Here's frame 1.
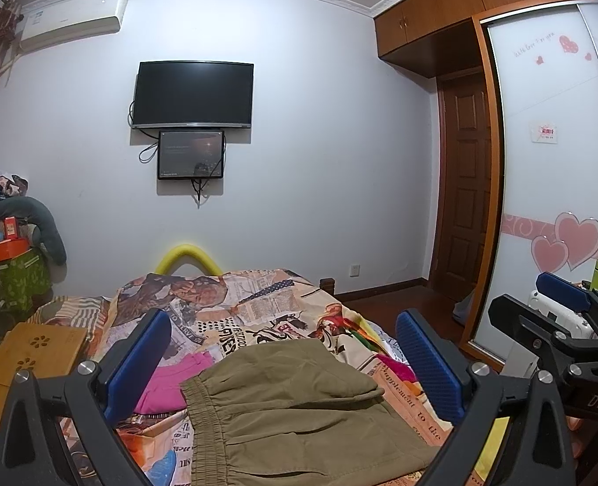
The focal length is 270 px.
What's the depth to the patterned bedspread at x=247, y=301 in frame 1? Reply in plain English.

Roughly 0.88 m from the viewpoint.

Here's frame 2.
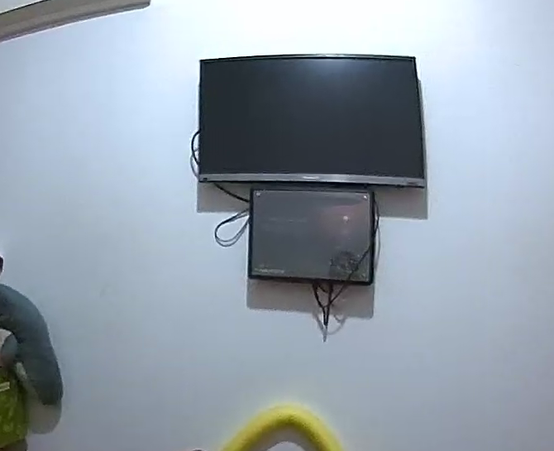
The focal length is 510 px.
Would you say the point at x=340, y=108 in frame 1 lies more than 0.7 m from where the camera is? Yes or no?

Yes.

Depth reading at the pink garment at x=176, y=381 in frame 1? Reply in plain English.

Around 0.54 m.

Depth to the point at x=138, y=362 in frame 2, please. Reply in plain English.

Depth: 1.71 m.

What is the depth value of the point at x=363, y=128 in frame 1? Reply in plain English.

It's about 1.92 m away.

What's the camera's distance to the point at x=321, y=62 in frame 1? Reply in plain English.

Roughly 1.66 m from the viewpoint.

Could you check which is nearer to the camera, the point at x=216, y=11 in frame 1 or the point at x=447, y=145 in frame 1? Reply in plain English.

The closer one is the point at x=216, y=11 in frame 1.

